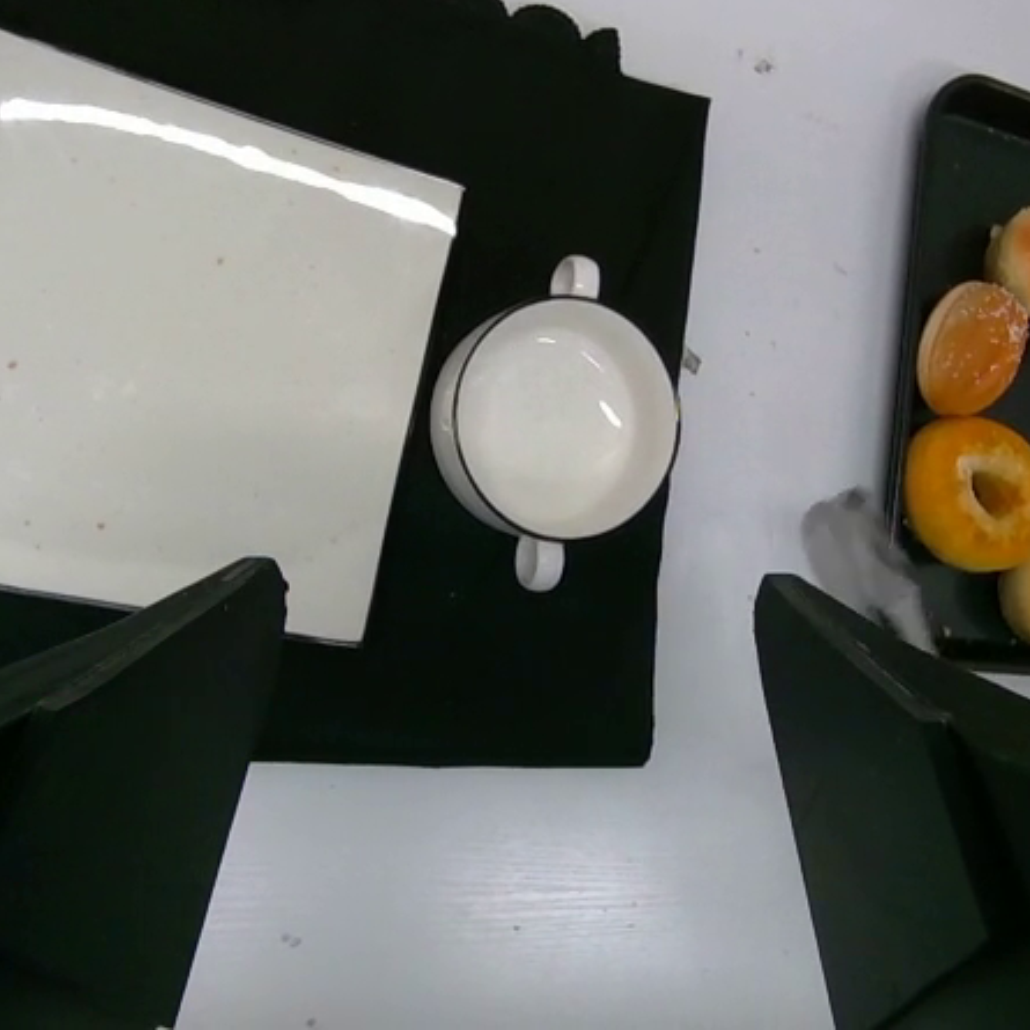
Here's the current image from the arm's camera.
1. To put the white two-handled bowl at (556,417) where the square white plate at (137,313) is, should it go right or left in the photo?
Left.
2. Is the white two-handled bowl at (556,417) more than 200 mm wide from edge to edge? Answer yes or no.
No.
